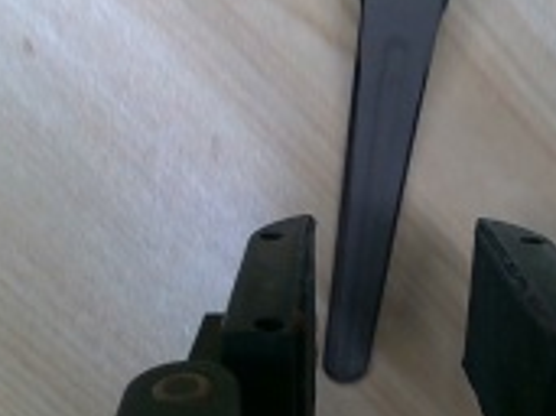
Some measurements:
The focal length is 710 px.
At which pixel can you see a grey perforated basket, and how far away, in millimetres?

Not in the image

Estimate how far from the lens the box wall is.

Not visible

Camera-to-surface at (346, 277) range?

About 118 mm

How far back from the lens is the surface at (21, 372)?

About 133 mm

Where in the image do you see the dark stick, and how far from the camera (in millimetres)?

(388, 128), 111 mm

